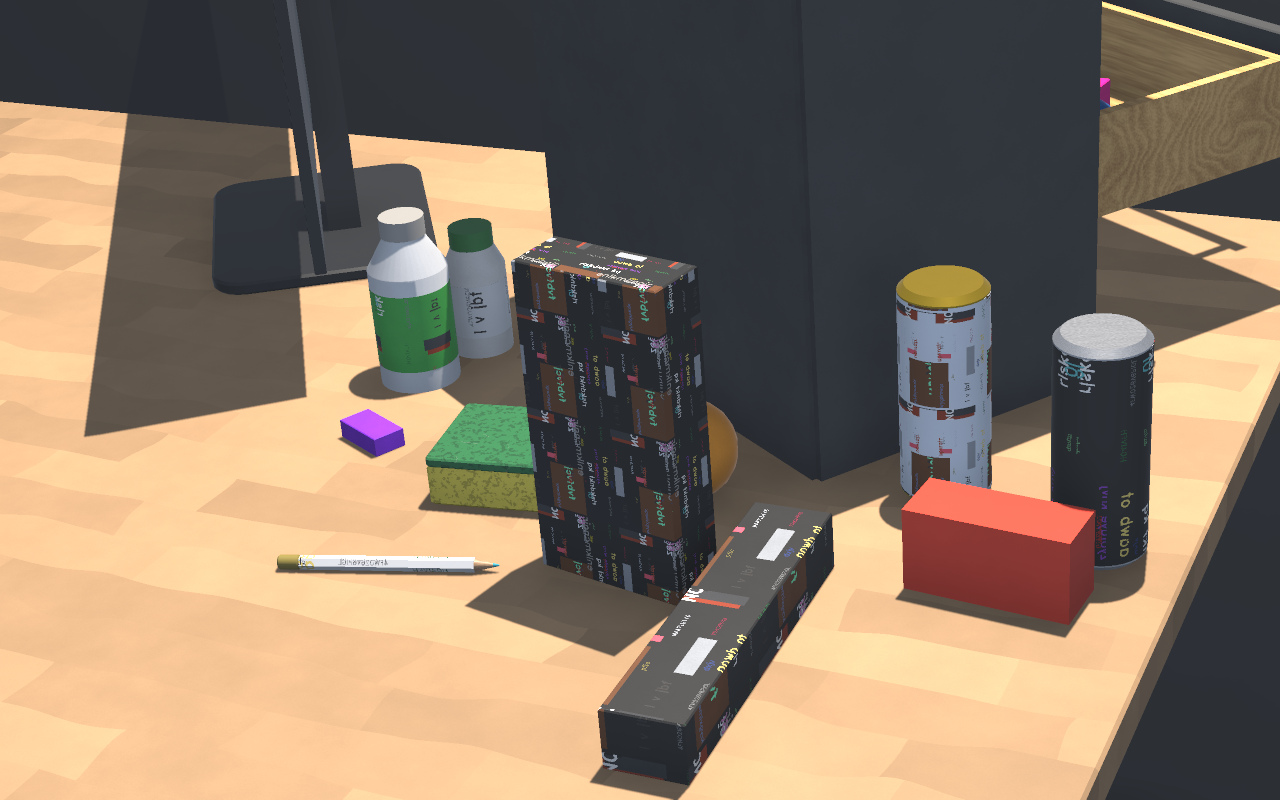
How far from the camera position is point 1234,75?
1.414 meters

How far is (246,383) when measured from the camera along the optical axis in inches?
59.42

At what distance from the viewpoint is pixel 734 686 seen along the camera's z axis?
1108mm

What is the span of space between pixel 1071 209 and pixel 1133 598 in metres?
0.280

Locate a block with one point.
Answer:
(999,550)

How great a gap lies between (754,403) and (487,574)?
0.211 m

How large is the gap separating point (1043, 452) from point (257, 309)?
1.976 feet

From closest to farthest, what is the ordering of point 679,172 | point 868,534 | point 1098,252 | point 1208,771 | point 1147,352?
point 1147,352 → point 868,534 → point 679,172 → point 1098,252 → point 1208,771

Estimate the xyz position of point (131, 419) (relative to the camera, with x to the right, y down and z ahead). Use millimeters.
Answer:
(-337, 13, 1472)

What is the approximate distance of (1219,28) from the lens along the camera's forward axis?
4.858 ft

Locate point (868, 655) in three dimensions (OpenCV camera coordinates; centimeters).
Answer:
(11.9, 13.3, 115.6)

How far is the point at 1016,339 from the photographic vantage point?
1371 millimetres

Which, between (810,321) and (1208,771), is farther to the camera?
(1208,771)

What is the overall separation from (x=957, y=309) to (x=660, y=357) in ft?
0.612

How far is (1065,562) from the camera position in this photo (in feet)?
3.779

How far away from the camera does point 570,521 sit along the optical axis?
123.5 cm

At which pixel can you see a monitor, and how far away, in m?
(274,206), 1.779 m

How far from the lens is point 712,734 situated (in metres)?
1.087

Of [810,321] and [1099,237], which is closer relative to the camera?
[810,321]
